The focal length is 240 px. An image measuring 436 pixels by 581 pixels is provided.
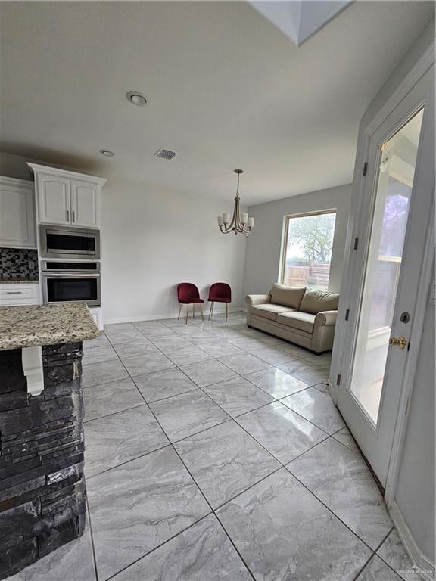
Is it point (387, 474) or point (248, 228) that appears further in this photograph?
point (248, 228)

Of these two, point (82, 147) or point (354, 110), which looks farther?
point (82, 147)

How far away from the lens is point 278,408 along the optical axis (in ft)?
7.02

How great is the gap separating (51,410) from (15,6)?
212 cm

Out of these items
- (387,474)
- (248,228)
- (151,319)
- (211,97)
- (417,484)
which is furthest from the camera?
(151,319)

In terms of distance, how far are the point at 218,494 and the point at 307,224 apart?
4.50 metres

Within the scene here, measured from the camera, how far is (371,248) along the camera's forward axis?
1873 millimetres

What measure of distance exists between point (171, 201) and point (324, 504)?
4778 mm

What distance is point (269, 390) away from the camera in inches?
95.7

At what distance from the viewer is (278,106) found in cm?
208

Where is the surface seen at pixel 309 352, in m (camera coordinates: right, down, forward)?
(1.35, 0.90, 3.55)

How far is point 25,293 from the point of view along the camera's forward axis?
10.2ft

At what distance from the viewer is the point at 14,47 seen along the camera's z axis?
1595mm

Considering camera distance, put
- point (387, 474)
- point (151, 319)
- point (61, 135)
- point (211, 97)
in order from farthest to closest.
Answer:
point (151, 319), point (61, 135), point (211, 97), point (387, 474)

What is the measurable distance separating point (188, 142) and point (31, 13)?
63.0 inches

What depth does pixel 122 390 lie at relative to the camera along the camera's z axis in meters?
2.31

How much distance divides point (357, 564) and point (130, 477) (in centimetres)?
118

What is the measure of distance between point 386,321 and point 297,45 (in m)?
1.83

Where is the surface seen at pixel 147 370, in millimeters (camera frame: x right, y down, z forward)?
(-792, 903, 2744)

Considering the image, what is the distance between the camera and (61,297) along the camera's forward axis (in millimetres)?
3369

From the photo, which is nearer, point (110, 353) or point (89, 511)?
point (89, 511)

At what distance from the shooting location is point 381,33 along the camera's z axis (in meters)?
1.39

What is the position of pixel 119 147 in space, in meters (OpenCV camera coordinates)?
(-1.22, -1.77, 3.00)
